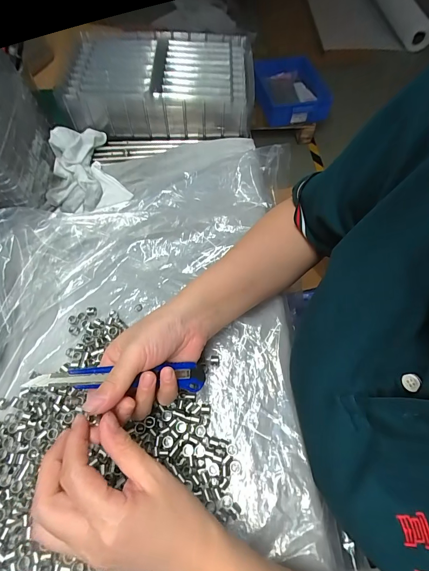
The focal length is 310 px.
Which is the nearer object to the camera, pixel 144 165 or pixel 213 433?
pixel 213 433

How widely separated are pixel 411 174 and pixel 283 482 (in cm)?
26.9

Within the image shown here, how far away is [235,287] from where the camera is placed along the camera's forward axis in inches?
12.29

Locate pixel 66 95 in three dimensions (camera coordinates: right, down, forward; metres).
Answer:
(-0.217, -0.279, 0.456)

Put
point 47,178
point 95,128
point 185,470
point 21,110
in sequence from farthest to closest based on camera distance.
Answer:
1. point 95,128
2. point 47,178
3. point 21,110
4. point 185,470

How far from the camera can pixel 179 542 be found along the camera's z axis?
0.660 ft

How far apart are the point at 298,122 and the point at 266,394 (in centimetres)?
159.7

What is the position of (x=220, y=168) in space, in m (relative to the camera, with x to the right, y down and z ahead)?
(0.008, -0.173, 0.458)

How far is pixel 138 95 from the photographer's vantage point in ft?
1.476

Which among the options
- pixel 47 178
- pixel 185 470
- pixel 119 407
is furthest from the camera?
pixel 47 178

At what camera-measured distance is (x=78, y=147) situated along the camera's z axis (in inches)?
18.01

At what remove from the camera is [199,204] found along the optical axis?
42.4 cm

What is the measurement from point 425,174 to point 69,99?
479 mm

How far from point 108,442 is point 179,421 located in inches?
3.84

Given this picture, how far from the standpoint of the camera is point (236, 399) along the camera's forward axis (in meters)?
0.319

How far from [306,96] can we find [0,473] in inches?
84.30

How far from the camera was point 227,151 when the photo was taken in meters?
0.470

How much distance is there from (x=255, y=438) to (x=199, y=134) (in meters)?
0.444

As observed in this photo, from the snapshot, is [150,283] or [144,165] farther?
[144,165]

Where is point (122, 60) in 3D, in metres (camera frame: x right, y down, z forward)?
(-0.143, -0.351, 0.483)

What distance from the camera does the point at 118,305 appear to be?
372 mm

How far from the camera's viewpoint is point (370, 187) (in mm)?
230

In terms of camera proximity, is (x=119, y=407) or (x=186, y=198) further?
(x=186, y=198)
